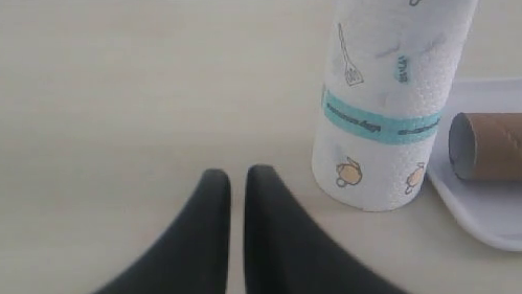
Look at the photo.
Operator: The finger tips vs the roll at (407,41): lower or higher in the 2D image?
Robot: lower
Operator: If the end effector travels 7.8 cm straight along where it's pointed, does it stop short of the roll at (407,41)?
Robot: yes
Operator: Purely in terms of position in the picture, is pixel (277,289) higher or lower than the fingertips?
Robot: lower
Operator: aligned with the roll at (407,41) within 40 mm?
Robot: no
